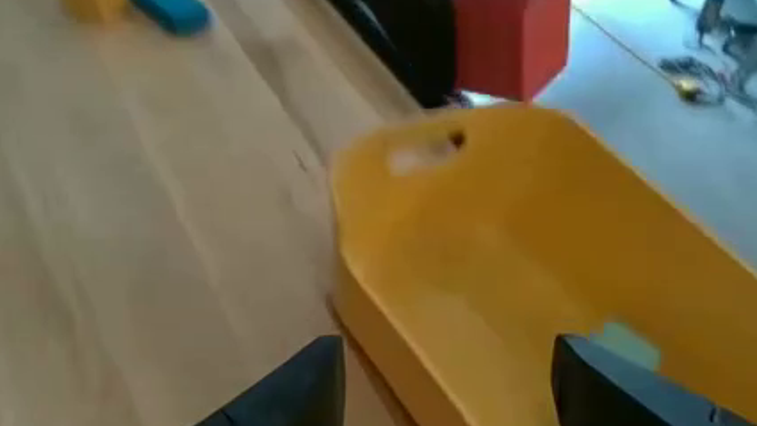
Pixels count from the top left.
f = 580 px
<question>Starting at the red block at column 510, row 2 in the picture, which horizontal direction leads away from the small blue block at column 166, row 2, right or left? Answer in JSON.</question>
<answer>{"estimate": "right"}</answer>
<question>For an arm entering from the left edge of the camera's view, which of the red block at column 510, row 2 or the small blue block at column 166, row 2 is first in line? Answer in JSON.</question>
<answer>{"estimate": "the small blue block"}</answer>
